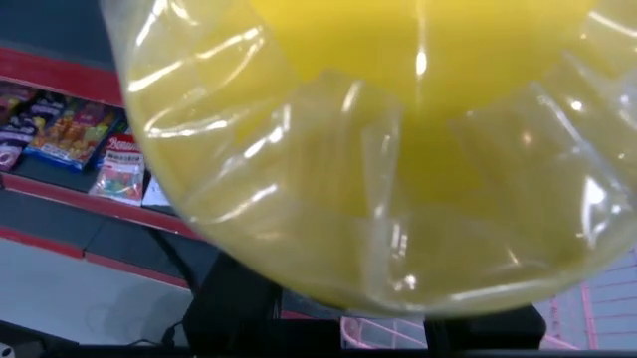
From the viewpoint of this photo, the spot at pixel (93, 121) is 32.2 inches away.
Given the spot at pixel (87, 314) and the spot at pixel (106, 93), the farther one from the lens is the spot at pixel (87, 314).
The spot at pixel (156, 221) has a depth from the camera of 29.4 inches.
Comparing the spot at pixel (49, 22) and the spot at pixel (143, 241), the more distant object is the spot at pixel (143, 241).
The distance between the camera and the spot at pixel (118, 203) comes out to 29.3 inches.
The spot at pixel (87, 314) and the spot at pixel (93, 121) sit about 26.8 inches from each other.
